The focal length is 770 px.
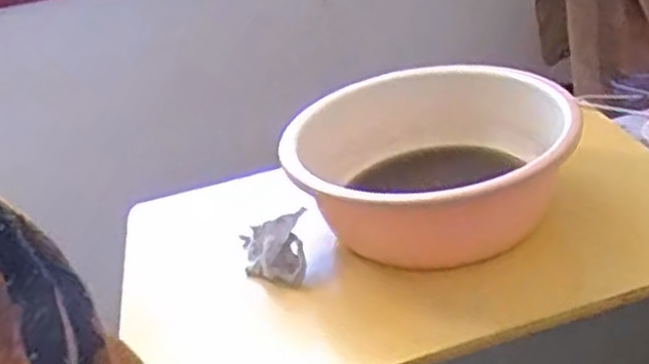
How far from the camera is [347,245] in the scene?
0.80 meters

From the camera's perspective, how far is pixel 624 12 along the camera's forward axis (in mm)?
1516

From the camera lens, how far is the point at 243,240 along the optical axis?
0.86 metres

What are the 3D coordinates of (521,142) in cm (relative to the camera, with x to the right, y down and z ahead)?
(22.1, -4.5, 84.7)

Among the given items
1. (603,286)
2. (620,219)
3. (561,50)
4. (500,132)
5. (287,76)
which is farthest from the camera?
(561,50)

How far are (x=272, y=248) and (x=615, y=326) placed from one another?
0.35 m

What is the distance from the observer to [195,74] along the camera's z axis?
55.06 inches

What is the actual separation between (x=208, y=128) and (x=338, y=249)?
65.7 centimetres

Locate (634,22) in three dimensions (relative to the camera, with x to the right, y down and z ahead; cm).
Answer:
(64.5, -33.5, 153.5)

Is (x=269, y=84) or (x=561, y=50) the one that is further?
(x=561, y=50)

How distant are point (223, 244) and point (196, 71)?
589mm

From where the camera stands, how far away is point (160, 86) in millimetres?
1463

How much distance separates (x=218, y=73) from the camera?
136.2cm

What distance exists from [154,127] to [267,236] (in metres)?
0.75

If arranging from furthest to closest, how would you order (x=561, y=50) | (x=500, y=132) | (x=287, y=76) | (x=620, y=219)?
(x=561, y=50)
(x=287, y=76)
(x=500, y=132)
(x=620, y=219)

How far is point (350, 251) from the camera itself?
0.79 meters

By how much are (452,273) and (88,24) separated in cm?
102.9

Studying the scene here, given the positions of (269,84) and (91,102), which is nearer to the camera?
(269,84)

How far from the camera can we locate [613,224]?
0.74 meters

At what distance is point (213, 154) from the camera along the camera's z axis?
141.6 cm

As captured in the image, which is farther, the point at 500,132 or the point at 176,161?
the point at 176,161

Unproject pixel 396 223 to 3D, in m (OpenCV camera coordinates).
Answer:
(0.073, 0.041, 0.775)

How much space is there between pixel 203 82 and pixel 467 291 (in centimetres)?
79.9
